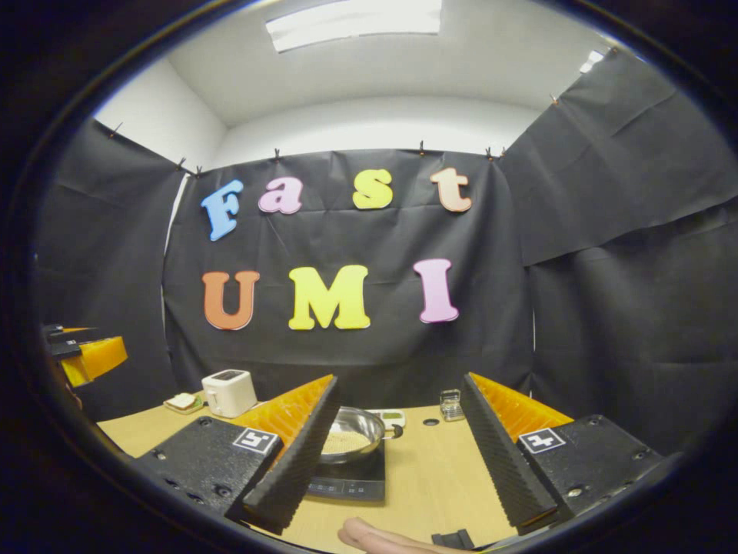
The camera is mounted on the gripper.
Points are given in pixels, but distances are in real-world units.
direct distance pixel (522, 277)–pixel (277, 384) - 125.4 cm
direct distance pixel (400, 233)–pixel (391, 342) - 54.4 cm
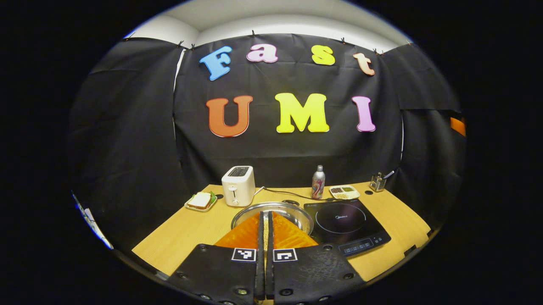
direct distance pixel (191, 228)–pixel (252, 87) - 94.2 cm
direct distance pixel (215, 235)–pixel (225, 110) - 79.3 cm
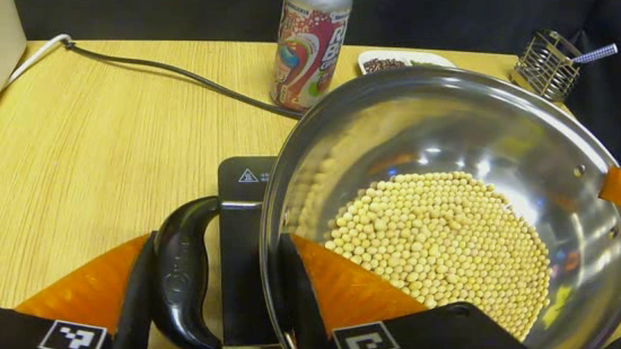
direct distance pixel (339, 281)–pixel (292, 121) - 24.7 cm
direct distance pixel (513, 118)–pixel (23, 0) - 62.6 cm
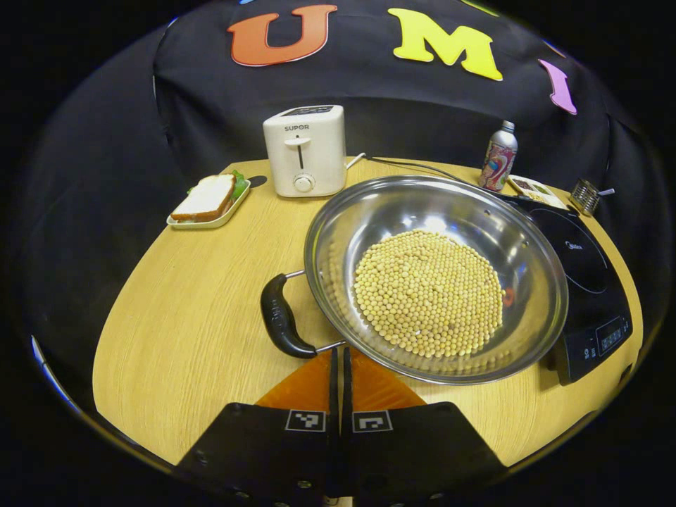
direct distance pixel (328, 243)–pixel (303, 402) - 16.1 cm
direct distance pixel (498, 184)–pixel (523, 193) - 8.4 cm
